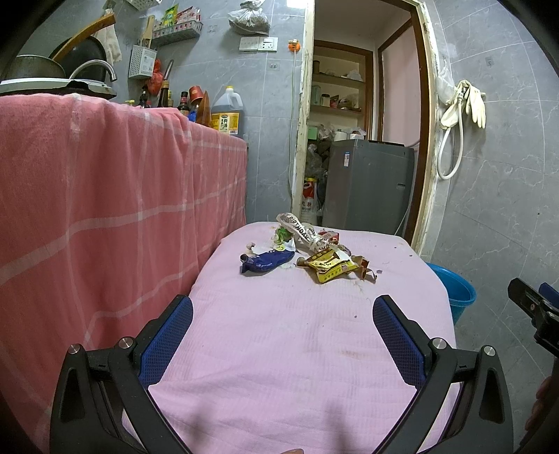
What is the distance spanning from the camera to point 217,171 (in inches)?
17.79

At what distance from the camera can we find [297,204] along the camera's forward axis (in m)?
0.95

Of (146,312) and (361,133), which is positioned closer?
(146,312)

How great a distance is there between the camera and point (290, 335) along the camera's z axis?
229 millimetres

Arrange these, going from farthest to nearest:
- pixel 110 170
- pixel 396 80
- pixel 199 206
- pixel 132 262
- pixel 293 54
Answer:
1. pixel 396 80
2. pixel 293 54
3. pixel 199 206
4. pixel 132 262
5. pixel 110 170

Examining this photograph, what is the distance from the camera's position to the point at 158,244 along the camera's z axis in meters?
0.24

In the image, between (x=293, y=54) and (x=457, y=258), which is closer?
(x=293, y=54)

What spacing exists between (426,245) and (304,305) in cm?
108.3

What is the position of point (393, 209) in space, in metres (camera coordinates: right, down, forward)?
(0.781, -0.180, 1.335)

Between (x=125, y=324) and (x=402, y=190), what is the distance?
1.56 m

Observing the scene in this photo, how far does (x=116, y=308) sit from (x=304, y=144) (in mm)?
886

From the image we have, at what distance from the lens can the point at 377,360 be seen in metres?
0.19

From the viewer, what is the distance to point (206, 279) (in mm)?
328

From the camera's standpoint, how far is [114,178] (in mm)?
142

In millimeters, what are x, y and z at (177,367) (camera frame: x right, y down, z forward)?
(-105, 135, 169)

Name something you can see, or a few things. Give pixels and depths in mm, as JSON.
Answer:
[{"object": "pink cloth", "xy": [280, 349], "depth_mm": 208}, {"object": "crumpled white printed strip", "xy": [300, 231], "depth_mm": 431}, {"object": "grey washing machine", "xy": [370, 182], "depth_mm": 1269}, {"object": "red checked cloth", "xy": [105, 210], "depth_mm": 140}, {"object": "blue wrapper", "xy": [266, 262], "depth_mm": 357}, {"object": "yellow packet", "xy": [330, 267], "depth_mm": 320}]

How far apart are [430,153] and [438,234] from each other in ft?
1.49

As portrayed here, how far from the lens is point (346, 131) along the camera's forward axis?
78.50 inches
